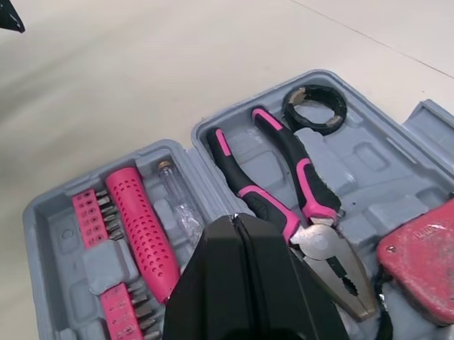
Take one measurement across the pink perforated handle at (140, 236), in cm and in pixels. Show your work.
Actual size: about 2.1 cm
Edges: (130, 241), (161, 227)
Size in pixels = sqrt((161 - 130)^2 + (241 - 227)^2) = 34 px
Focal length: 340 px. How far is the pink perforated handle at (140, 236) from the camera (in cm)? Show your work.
Depth = focal length * actual size / size in pixels = 340 * 2.1 / 34 = 21.0 cm
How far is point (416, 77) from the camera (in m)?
0.278
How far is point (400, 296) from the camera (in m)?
0.175
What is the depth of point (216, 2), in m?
0.410
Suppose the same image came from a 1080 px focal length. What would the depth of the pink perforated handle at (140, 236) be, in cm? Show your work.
Depth = focal length * actual size / size in pixels = 1080 * 2.1 / 34 = 66.7 cm
